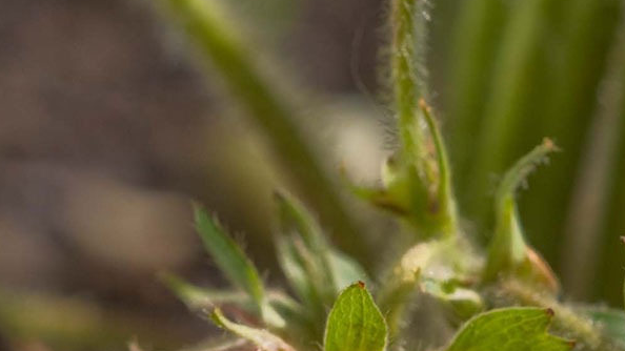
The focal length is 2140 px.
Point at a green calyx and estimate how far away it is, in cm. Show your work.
Location: (359, 323)
Endpoints: (169, 285), (570, 346)
Apparent size = sqrt((570 - 169)^2 + (346 - 285)^2) = 406 px
Real size ≈ 2.7 cm
Depth = focal length * real size / apparent size = 2140 * 2.7 / 406 = 14.2 cm
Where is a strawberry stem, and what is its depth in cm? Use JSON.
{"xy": [410, 95], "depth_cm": 14.2}
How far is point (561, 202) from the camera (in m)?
0.210
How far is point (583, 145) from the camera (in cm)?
20.9
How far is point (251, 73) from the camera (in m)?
0.196
